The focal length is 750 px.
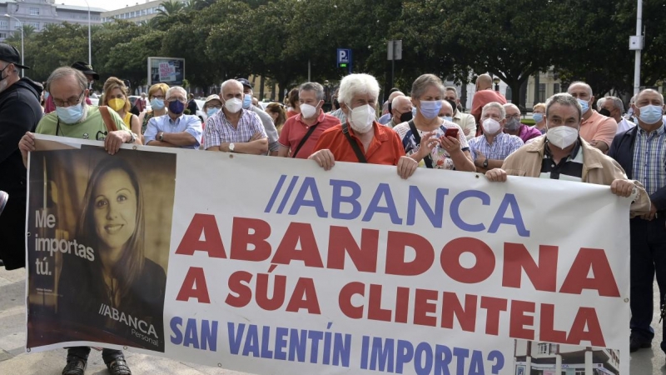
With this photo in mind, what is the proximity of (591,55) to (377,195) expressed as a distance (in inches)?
1072

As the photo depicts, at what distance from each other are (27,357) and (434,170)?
2.87m

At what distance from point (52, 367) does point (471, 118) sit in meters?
4.48

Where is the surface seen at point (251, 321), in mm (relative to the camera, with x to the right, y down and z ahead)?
(-400, 659, 3725)

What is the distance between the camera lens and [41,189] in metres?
4.12

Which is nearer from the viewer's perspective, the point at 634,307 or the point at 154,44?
the point at 634,307

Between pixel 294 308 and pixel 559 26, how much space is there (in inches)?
1050

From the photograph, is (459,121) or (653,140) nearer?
(653,140)

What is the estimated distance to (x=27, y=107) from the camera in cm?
462

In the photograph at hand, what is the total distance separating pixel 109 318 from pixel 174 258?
494mm

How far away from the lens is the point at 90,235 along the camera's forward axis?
4.03m

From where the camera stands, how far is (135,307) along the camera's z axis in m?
3.91

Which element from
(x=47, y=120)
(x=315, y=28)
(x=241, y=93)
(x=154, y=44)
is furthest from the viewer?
(x=154, y=44)

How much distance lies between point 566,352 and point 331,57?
37.7m

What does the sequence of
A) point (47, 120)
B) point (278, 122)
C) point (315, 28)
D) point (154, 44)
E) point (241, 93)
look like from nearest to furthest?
point (47, 120)
point (241, 93)
point (278, 122)
point (315, 28)
point (154, 44)

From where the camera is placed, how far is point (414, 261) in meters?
3.62

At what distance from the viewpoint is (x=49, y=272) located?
408 cm

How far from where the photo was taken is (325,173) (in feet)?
12.4

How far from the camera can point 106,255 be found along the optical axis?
3.99m

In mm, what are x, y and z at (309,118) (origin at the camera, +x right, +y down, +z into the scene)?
(-194, -562, 6180)

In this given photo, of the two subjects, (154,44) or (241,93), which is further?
(154,44)

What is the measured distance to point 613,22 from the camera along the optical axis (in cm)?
2747

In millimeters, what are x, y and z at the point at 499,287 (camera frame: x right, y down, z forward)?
(782, 466, 3535)
